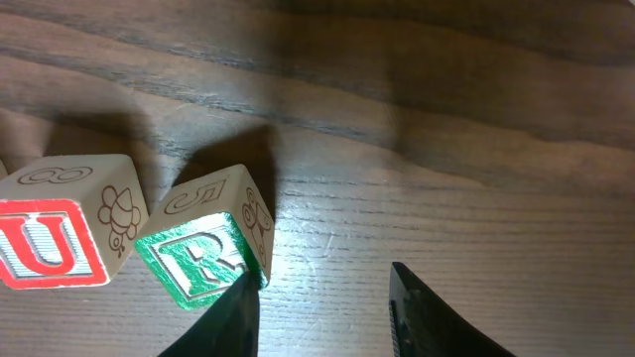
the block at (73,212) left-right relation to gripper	Left
